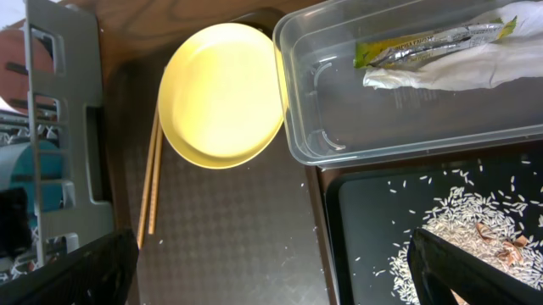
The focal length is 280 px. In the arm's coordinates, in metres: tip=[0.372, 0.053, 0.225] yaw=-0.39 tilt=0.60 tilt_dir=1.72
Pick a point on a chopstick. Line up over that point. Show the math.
Chopstick: at (155, 119)
Spot straight below the gripper: (336, 197)
Error right in the picture ≈ -0.255 m
Error up in the picture ≈ 0.104 m
Picture right, in the arm's axes = (cos(yaw), sin(yaw)) = (cos(-0.39), sin(-0.39)) = (0.925, -0.380)
Picture up, in the arm's axes = (-sin(yaw), cos(yaw)) = (0.380, 0.925)
Move = error right × picture right + error up × picture up = -0.255 × (0.925, -0.380) + 0.104 × (0.380, 0.925) = (-0.196, 0.193) m
Target = tip + move = (0.372, 0.053) + (-0.196, 0.193) = (0.176, 0.246) m
Distance to move = √((-0.196)² + 0.193²) = 0.275 m
Lined up before moving (within 0.02 m)? 0.275 ≥ 0.02, so no
